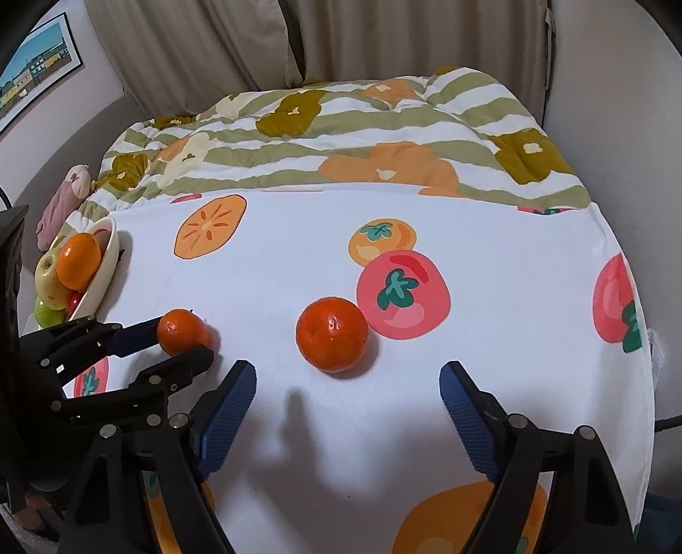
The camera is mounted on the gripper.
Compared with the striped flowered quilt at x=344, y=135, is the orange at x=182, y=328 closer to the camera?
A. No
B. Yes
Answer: B
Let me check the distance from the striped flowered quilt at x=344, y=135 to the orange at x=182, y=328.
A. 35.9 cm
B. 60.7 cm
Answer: B
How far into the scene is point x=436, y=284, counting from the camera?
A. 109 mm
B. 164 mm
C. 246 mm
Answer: B
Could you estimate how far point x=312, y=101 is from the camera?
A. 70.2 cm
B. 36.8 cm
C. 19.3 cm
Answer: A
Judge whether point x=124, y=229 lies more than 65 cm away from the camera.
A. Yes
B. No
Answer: B
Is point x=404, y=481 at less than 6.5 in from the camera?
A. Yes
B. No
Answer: A
